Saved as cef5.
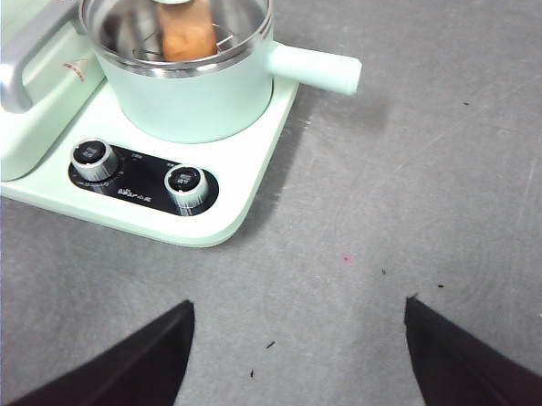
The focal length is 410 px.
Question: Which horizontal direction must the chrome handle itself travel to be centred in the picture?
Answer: right

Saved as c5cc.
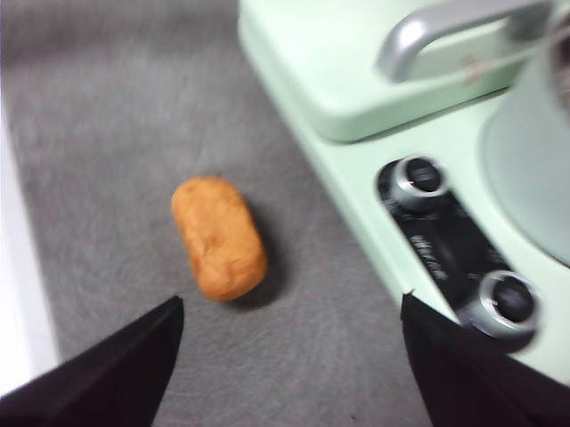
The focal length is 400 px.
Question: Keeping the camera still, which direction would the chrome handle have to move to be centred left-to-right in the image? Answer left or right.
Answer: left

